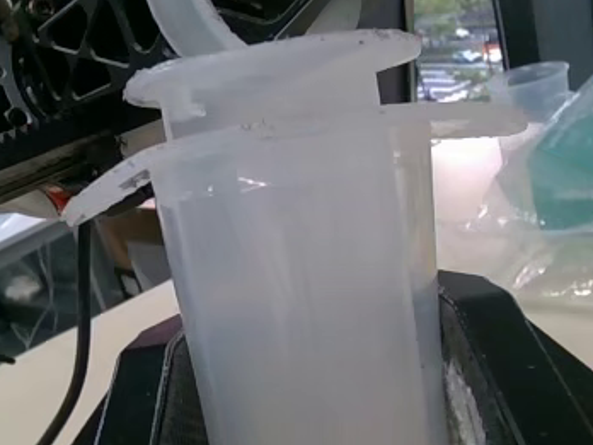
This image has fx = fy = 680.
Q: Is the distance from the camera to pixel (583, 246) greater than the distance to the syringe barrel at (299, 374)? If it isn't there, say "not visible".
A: Yes.
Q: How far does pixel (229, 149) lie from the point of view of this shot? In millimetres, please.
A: About 74 millimeters.
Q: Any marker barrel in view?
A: No.
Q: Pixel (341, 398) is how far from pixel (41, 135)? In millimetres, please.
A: About 66 millimeters.
